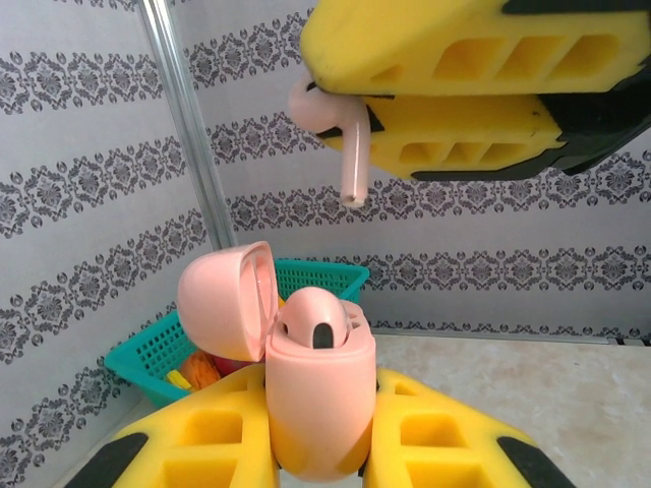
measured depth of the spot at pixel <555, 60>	2.9 in.
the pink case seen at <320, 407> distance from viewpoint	2.5 in.
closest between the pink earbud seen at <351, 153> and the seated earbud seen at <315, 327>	The seated earbud.
